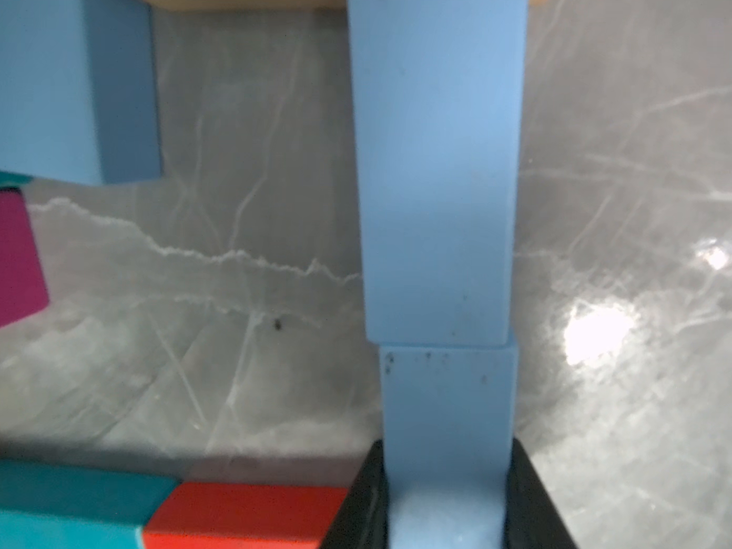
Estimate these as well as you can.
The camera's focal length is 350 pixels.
<question>Which is at less depth: the spot at 9,477 or the spot at 357,346?</question>
<answer>the spot at 357,346</answer>
<question>Which is at less depth: the spot at 718,114 or the spot at 477,516?</question>
<answer>the spot at 718,114</answer>
<question>Which is at less depth: the spot at 514,149 or the spot at 119,356?</question>
<answer>the spot at 514,149</answer>
<question>need distance the spot at 9,477 to the spot at 514,149</question>
<answer>15.5 cm</answer>
<question>need distance the spot at 477,516 to the spot at 718,114</question>
<answer>9.5 cm</answer>
<question>the camera and the spot at 68,246 more than 20 cm apart?</question>
<answer>no</answer>
